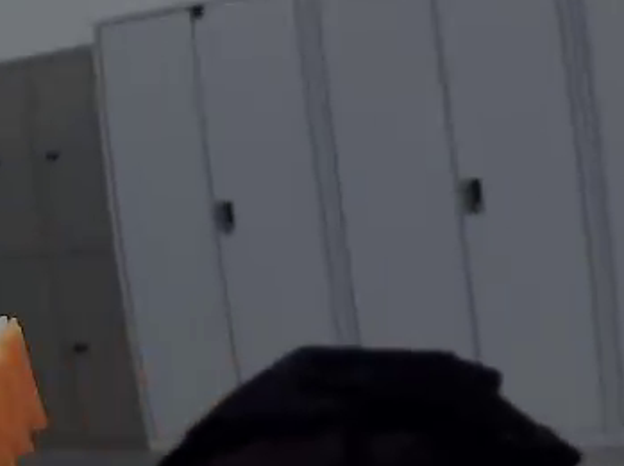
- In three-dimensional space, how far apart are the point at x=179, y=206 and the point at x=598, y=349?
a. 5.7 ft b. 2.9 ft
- a. 5.7 ft
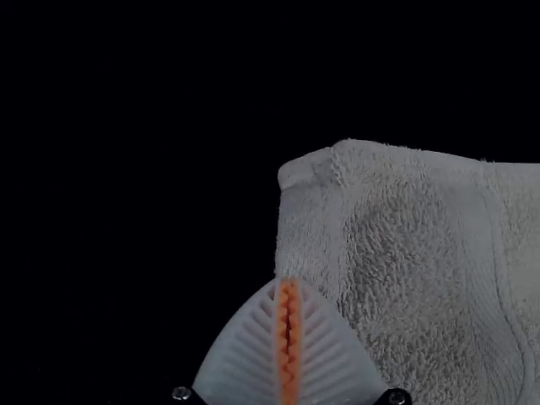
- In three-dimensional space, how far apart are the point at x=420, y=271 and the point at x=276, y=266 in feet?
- 0.2 ft
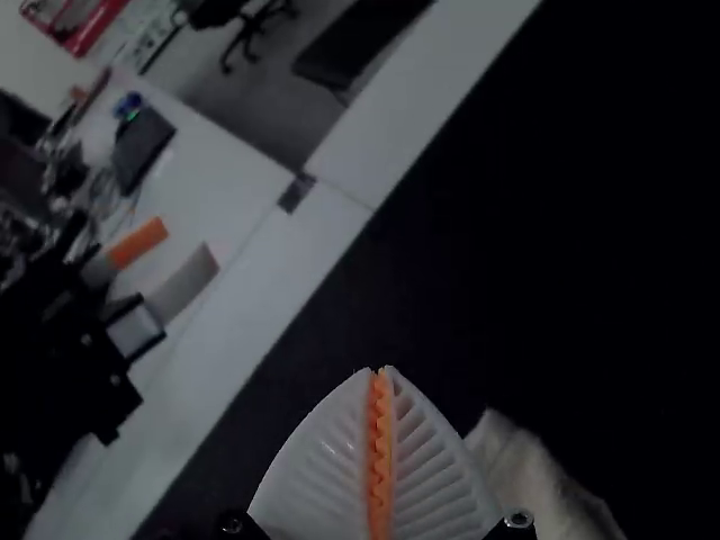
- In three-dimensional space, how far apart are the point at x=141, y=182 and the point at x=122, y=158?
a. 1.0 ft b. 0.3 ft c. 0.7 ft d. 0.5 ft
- c. 0.7 ft
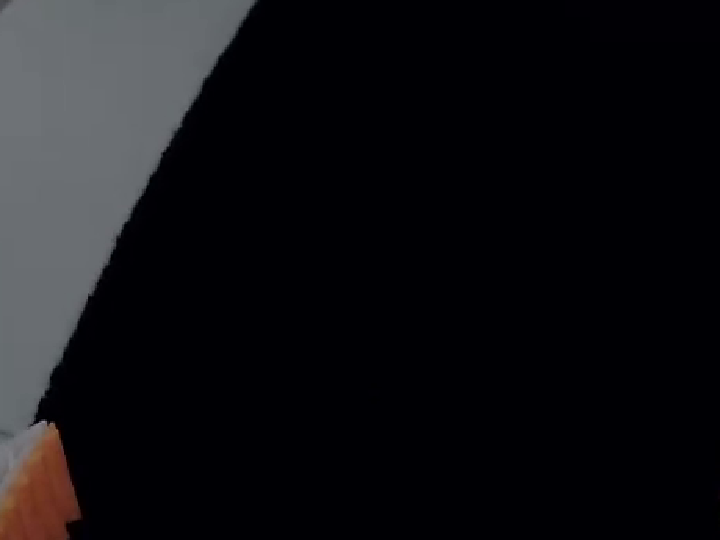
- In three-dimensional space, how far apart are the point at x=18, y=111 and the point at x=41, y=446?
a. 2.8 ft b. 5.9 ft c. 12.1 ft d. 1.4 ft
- d. 1.4 ft
